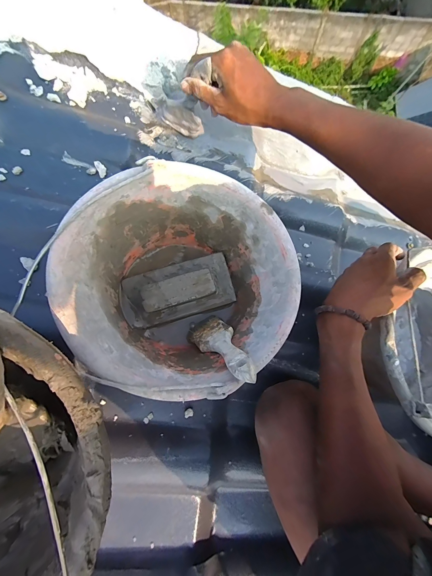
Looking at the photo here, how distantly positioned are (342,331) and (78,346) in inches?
10.43

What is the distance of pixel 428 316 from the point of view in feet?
1.500

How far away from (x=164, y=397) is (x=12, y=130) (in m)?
0.461

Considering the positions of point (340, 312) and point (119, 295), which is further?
point (119, 295)

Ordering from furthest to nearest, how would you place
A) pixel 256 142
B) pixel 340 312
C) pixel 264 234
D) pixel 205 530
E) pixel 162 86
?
pixel 256 142
pixel 162 86
pixel 205 530
pixel 264 234
pixel 340 312

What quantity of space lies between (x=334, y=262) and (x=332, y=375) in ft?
1.064

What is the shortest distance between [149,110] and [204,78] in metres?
0.172

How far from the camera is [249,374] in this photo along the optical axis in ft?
0.690

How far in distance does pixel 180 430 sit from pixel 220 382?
20.6cm

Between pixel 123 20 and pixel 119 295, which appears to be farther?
pixel 123 20

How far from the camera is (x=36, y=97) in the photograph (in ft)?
1.304

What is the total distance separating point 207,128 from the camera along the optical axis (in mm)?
479

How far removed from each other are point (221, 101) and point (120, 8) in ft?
0.926

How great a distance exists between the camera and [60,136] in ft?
1.277

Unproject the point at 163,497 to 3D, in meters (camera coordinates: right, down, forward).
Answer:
(-0.077, 0.311, 0.359)

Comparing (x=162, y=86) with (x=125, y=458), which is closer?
(x=125, y=458)

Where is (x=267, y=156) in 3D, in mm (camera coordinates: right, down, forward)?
(109, -279, 516)

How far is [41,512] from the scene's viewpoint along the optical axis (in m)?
0.218

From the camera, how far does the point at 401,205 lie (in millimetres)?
271

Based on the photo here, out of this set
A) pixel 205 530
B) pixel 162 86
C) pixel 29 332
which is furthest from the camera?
pixel 162 86

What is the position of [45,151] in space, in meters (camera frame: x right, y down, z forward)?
(-0.272, -0.218, 0.386)

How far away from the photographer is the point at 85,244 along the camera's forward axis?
9.97 inches

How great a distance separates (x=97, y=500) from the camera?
15.8 cm
